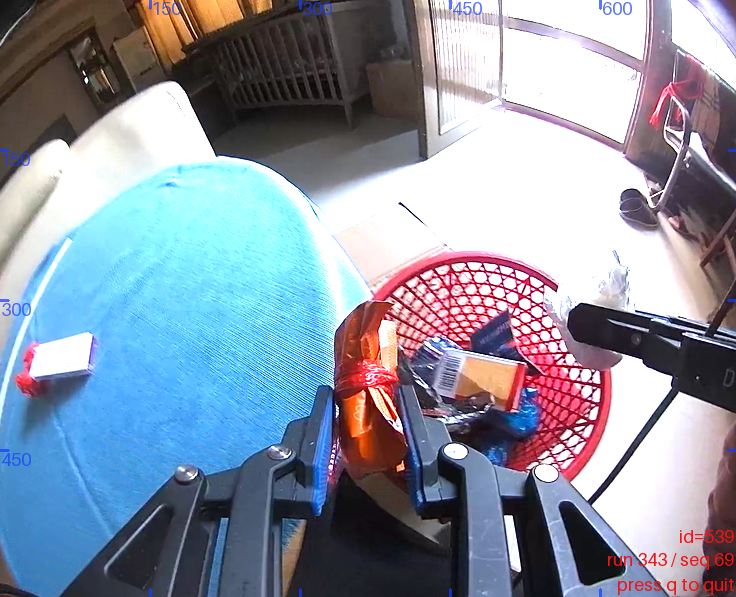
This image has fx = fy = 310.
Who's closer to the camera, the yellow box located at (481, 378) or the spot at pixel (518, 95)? The yellow box located at (481, 378).
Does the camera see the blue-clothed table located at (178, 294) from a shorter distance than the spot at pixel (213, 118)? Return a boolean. True
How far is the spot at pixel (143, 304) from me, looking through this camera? Approx. 261 mm.
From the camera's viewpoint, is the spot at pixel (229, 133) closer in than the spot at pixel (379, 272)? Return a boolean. False
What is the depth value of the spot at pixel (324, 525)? Approx. 139 mm.
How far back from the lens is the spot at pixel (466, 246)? Approx. 1033 mm.
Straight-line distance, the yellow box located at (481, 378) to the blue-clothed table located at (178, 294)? Approx. 297 mm.
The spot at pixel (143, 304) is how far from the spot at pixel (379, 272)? Approx. 320 mm.
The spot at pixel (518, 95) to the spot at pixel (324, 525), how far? Approx. 2565 mm.
